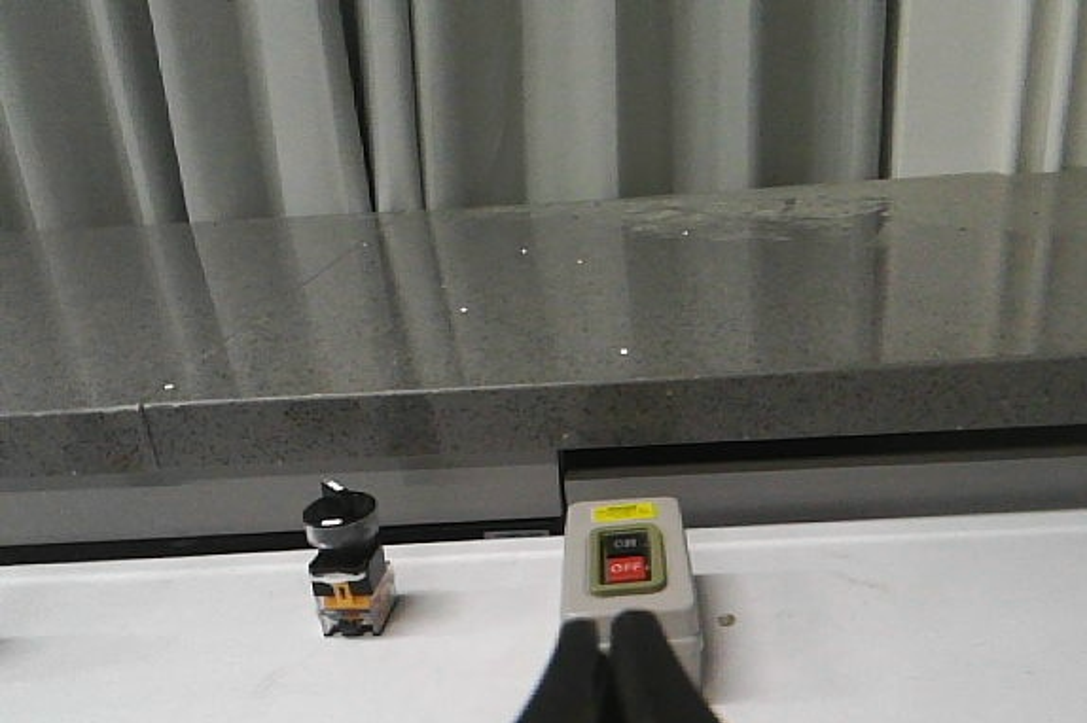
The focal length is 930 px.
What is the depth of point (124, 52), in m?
1.043
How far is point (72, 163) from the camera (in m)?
1.118
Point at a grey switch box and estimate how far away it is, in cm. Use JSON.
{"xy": [625, 544], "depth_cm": 42.7}
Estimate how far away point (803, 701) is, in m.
0.400
